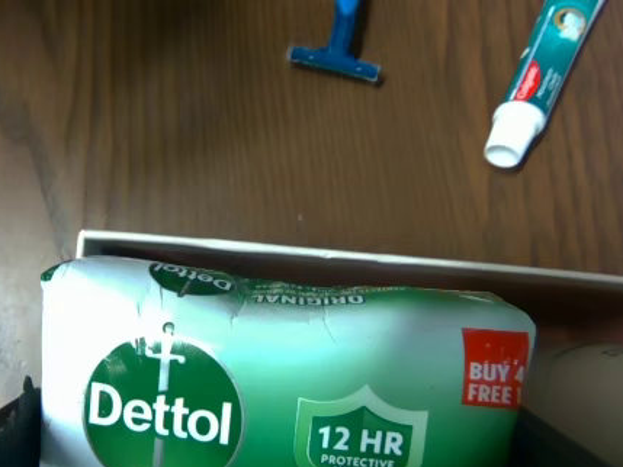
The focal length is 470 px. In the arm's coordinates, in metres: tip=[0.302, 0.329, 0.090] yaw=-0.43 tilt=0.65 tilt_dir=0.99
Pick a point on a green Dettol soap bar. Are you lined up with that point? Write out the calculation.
Green Dettol soap bar: at (262, 401)
Where the gripper would land, going straight down: (267, 431)
Gap right in the image ≈ -0.003 m
Gap up in the image ≈ 0.007 m
Image right, in the arm's axes = (cos(yaw), sin(yaw)) = (cos(-0.43), sin(-0.43)) = (0.909, -0.417)
Image up, in the arm's axes = (-sin(yaw), cos(yaw)) = (0.417, 0.909)
Move = gap right × image right + gap up × image up = -0.003 × (0.909, -0.417) + 0.007 × (0.417, 0.909) = (0.000, 0.008) m
Goal = tip + move = (0.302, 0.329) + (0.000, 0.008) = (0.302, 0.337) m
Length of the move = √(0.000² + 0.008²) = 0.008 m
Lined up (within 0.02 m)? 0.008 < 0.02, so yes
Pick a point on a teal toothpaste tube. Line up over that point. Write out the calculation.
Teal toothpaste tube: at (523, 110)
Where the gripper would land, going straight down: (267, 431)
Gap right in the image ≈ 0.120 m
Gap up in the image ≈ 0.122 m
Image right, in the arm's axes = (cos(yaw), sin(yaw)) = (cos(-0.43), sin(-0.43)) = (0.909, -0.417)
Image up, in the arm's axes = (-sin(yaw), cos(yaw)) = (0.417, 0.909)
Move = gap right × image right + gap up × image up = 0.120 × (0.909, -0.417) + 0.122 × (0.417, 0.909) = (0.160, 0.061) m
Goal = tip + move = (0.302, 0.329) + (0.160, 0.061) = (0.462, 0.390) m
Length of the move = √(0.160² + 0.061²) = 0.171 m
Lined up already (within 0.02 m)? 0.171 ≥ 0.02, so no
